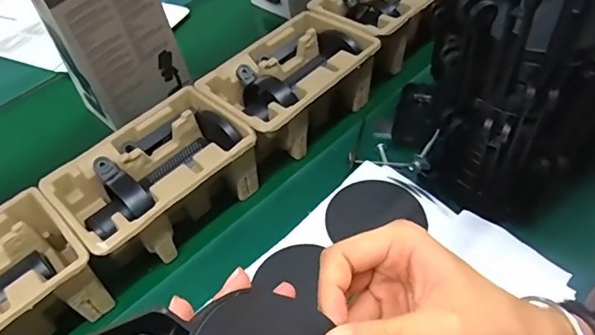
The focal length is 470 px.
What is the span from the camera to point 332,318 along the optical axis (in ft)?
0.73

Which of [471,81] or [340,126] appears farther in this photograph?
[340,126]

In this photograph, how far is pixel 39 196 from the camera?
1.698 ft

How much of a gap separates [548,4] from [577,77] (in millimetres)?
81

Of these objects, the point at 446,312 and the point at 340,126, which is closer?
the point at 446,312

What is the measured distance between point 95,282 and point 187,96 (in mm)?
258

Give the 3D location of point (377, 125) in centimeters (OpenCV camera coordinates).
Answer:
(11.2, -5.9, 66.3)

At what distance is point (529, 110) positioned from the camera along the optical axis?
1.303ft

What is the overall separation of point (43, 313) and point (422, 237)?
1.443 ft

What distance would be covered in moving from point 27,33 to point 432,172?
2.851 ft

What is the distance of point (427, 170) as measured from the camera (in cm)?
58.9

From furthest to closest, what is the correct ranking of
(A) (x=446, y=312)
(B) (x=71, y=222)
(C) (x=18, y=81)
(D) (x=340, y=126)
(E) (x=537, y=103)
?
(C) (x=18, y=81) → (D) (x=340, y=126) → (B) (x=71, y=222) → (E) (x=537, y=103) → (A) (x=446, y=312)

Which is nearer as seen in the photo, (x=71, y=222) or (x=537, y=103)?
(x=537, y=103)

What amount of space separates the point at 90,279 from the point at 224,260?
7.03 inches

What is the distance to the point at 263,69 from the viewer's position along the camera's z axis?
0.64m

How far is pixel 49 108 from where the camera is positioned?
29.11 inches

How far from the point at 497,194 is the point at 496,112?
4.93 inches

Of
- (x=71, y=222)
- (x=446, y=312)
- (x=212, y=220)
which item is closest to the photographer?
(x=446, y=312)

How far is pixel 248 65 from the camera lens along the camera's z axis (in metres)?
0.64

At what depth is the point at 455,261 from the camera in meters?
0.24

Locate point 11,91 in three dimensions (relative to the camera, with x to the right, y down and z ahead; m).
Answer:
(-0.728, -0.193, 1.169)

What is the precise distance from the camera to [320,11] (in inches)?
27.40

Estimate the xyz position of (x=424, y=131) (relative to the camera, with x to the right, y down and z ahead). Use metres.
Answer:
(0.170, -0.048, 0.636)
